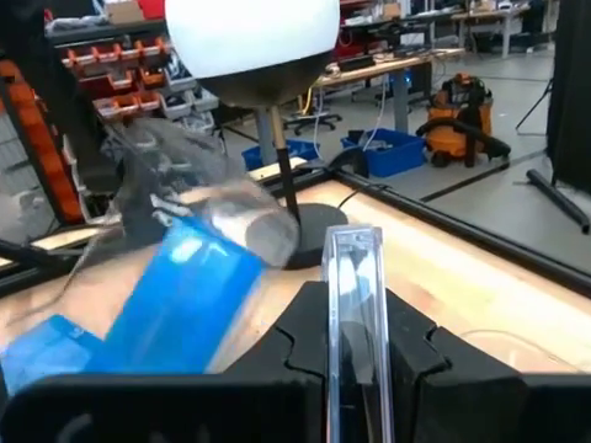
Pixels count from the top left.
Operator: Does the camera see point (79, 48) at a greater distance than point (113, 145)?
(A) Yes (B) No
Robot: A
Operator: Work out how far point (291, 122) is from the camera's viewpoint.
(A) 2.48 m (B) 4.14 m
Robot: B
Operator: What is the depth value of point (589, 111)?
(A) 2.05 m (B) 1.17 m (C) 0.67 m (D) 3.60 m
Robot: A
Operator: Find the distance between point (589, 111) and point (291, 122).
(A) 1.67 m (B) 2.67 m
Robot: B
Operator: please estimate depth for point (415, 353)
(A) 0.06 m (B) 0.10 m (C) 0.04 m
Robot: A
